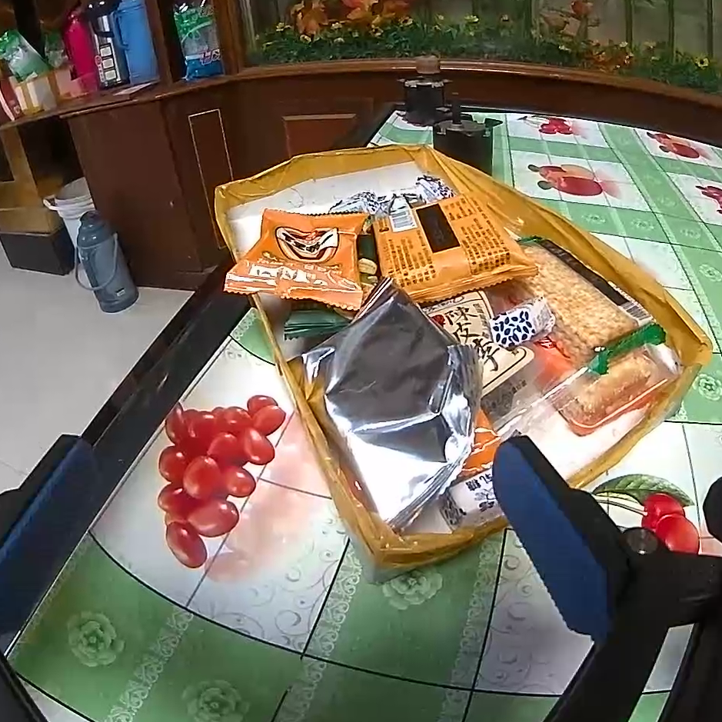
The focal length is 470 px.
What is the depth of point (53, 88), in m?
1.55
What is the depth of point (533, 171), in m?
0.44
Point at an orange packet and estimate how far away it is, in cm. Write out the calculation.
Position in the image: (305, 257)
Edge pixels: (243, 257), (357, 261)
Span in the image = √((357 − 243)² + (261 − 257)²) = 114 px
Physical span ≈ 5.9 cm
Distance = focal length × physical span ÷ span in the image = 470 × 5.9 ÷ 114 = 24.3 cm
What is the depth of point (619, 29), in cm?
95.3
